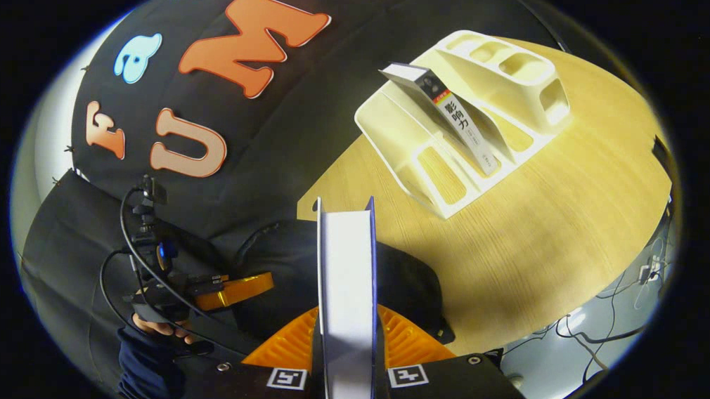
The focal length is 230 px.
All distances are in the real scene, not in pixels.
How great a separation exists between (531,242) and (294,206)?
902 millimetres

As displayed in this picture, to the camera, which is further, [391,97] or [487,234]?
[391,97]

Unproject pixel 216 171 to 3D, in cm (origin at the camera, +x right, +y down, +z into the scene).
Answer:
(-50.8, -13.1, 71.9)

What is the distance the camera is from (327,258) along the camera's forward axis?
127 mm

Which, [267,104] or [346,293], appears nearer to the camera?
[346,293]

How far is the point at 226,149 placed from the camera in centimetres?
66.7

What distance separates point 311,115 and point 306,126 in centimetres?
4.6

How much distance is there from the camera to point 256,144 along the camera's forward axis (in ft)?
2.260

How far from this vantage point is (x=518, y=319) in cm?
19.7

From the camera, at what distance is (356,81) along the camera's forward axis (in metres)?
0.594

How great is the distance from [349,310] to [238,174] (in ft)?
2.619

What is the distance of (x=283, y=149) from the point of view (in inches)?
29.06

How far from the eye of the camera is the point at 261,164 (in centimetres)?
76.1

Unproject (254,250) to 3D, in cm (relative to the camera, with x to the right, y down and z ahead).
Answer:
(-14.4, 8.1, 29.5)

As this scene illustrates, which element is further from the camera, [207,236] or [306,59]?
[207,236]

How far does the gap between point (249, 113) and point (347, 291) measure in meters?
0.670

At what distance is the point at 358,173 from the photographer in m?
0.673
